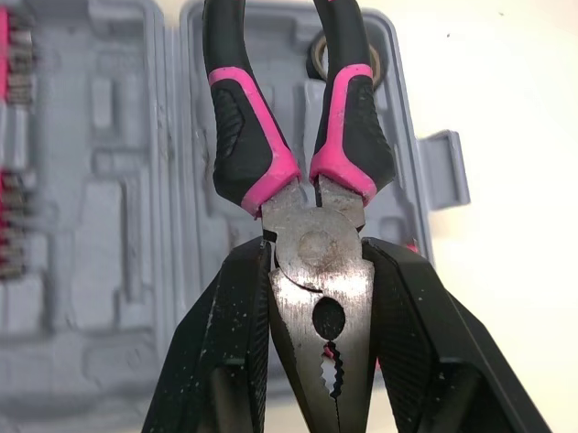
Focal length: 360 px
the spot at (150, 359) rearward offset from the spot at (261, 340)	8.2 centimeters
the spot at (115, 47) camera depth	17.6 centimeters
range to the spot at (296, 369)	7.7 centimeters
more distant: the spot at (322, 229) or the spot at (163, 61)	the spot at (163, 61)
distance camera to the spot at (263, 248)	8.4 centimeters
